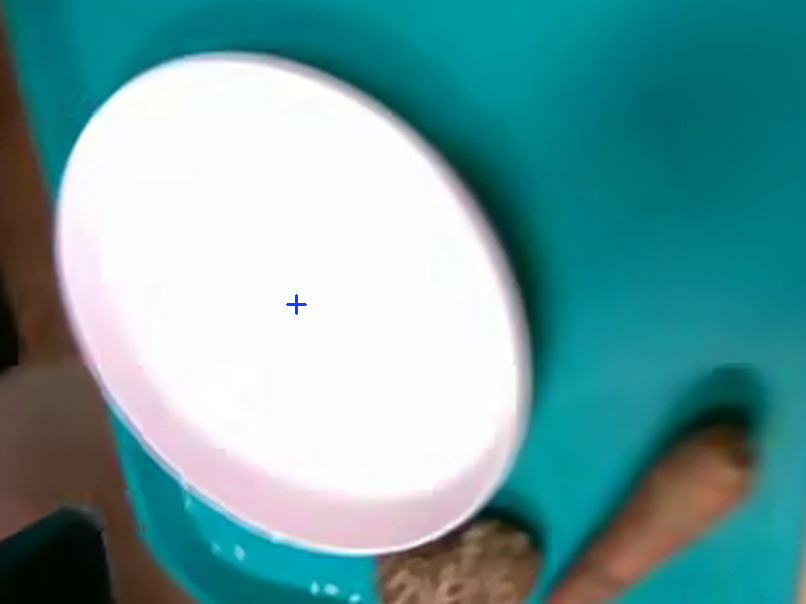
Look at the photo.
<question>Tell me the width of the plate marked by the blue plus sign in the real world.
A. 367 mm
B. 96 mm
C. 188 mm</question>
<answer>C. 188 mm</answer>
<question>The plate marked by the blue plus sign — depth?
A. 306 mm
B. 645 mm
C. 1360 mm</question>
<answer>A. 306 mm</answer>
